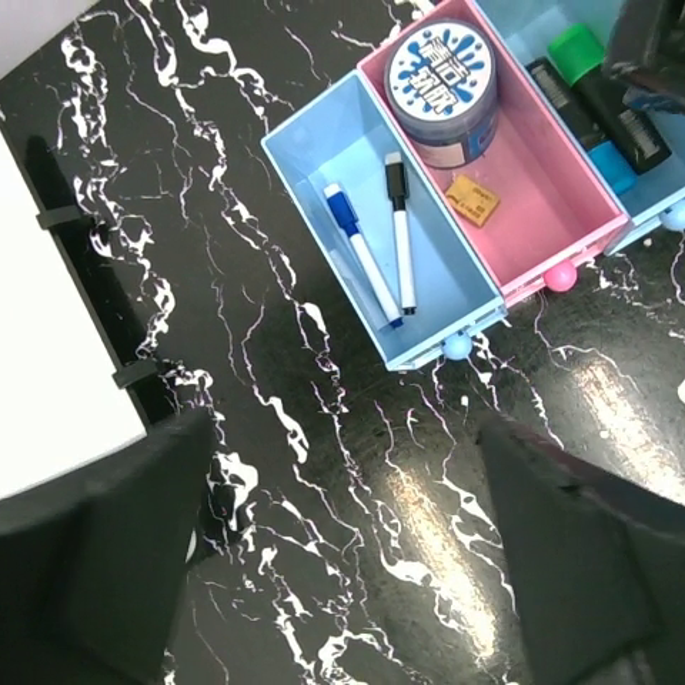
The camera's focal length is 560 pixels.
Approach-axis distance from fingertips to the blue-capped marker at column 338, row 203, please. In inches, please. approximately 9.8 inches
how far the light blue bin at column 334, row 141 from gripper fingers
In inches, please. approximately 11.3 inches
gripper has to go left to reach the blue-capped marker at column 338, row 203? Reply YES or NO. YES
